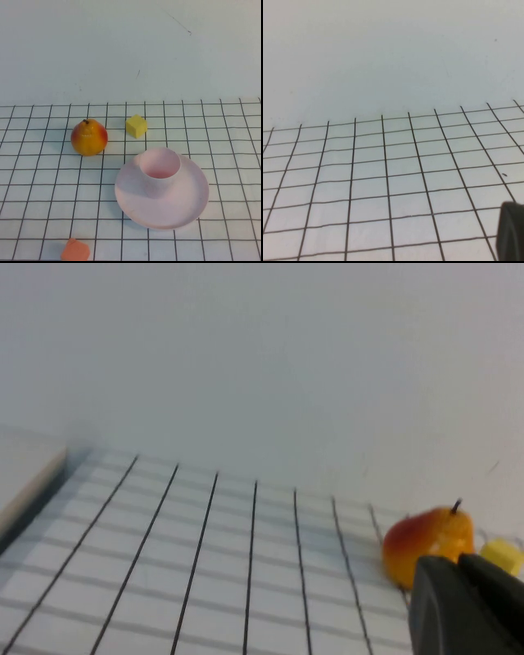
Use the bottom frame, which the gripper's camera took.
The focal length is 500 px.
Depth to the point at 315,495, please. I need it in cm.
The camera is 63.5 cm from the point at 315,495.
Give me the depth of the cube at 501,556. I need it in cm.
Its depth is about 52.4 cm.
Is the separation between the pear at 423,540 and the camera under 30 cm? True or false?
False
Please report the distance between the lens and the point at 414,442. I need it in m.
Looks like 0.602 m.
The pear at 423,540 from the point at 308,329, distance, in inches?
About 9.9 in apart.
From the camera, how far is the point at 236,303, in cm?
The camera is 53.1 cm from the point at 236,303.
